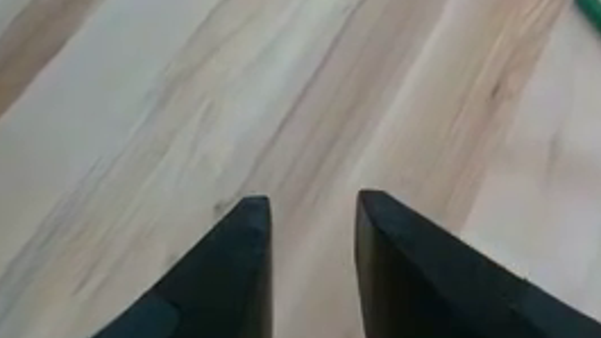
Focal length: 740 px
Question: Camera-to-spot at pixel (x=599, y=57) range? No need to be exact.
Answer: 312 mm

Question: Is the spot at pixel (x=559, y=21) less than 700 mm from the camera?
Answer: yes

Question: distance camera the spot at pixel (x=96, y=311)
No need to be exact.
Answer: 251 mm

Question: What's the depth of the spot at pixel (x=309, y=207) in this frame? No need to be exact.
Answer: 273 mm

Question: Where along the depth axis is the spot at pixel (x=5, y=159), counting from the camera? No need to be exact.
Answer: 276 mm

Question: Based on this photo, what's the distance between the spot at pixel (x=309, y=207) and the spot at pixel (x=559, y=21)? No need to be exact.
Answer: 141 mm

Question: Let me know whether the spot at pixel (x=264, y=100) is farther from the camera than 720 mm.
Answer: no

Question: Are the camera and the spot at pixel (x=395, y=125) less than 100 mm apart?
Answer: no

